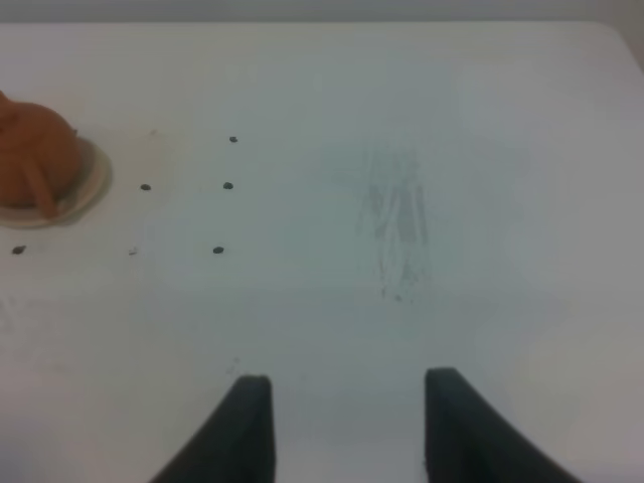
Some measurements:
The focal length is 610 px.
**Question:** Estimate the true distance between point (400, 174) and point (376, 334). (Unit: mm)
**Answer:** 167 millimetres

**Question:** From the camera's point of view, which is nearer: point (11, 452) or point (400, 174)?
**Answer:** Point (11, 452)

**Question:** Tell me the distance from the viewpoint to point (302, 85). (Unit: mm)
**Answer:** 621 millimetres

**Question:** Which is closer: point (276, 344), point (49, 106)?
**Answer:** Point (276, 344)

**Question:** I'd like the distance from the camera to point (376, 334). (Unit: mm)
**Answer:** 427 millimetres

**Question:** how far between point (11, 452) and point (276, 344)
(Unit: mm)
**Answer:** 172 millimetres

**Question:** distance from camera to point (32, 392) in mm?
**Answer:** 398 millimetres

